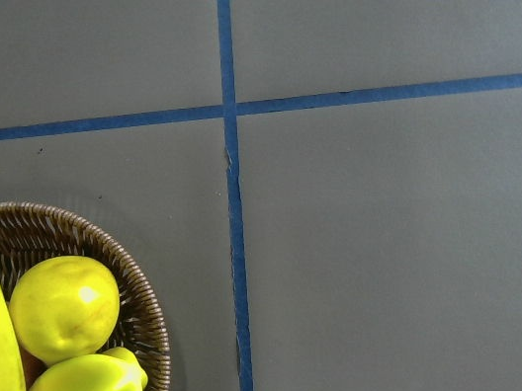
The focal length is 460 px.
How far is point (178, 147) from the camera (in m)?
0.363
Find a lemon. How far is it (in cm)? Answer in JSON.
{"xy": [63, 307], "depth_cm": 28.7}
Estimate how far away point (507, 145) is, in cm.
33.3
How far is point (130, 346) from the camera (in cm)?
34.8
